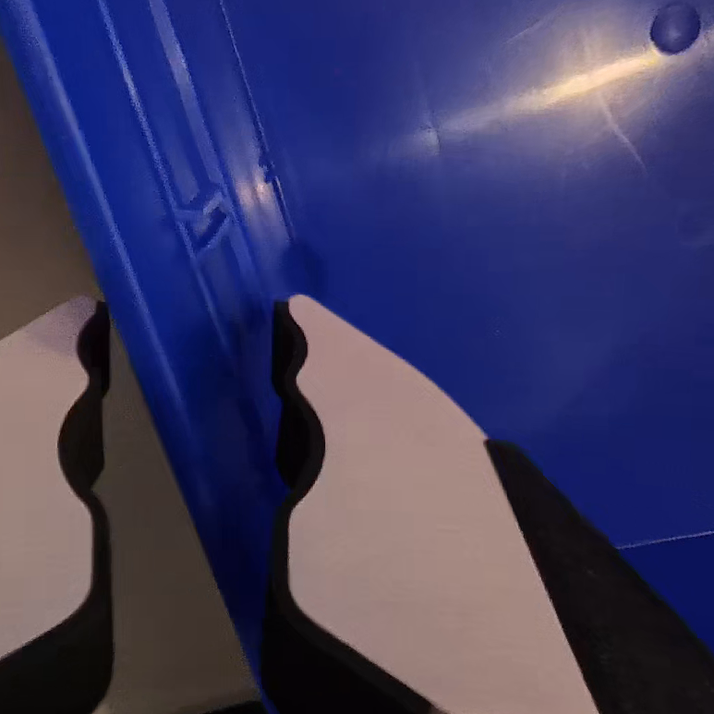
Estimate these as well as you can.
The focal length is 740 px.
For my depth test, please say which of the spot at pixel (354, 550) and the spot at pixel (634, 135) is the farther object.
The spot at pixel (634, 135), I'd say.
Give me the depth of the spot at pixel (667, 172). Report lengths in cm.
19.4 centimeters from the camera.
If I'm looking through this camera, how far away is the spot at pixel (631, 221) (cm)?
Roughly 19.8 centimeters.
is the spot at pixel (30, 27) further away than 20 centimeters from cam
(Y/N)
N
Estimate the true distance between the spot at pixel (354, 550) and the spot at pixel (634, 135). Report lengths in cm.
The distance is about 14.5 centimeters.
